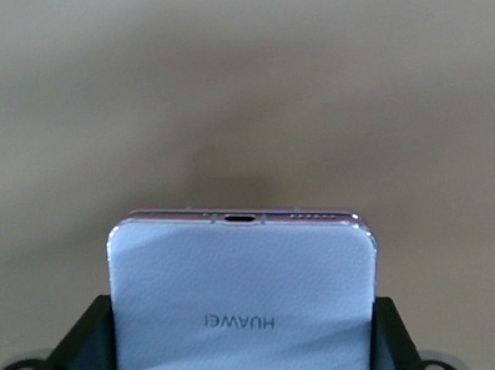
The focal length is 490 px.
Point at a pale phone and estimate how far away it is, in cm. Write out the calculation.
Position in the image: (243, 307)
Opposite edges: (114, 317), (370, 317)
Size in the image = 370 - 114 = 256 px
Actual size ≈ 7.1 cm
Distance = focal length × actual size / size in the image = 490 × 7.1 / 256 = 13.6 cm
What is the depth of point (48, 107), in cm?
20.5
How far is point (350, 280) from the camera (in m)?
0.13
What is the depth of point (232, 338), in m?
0.13
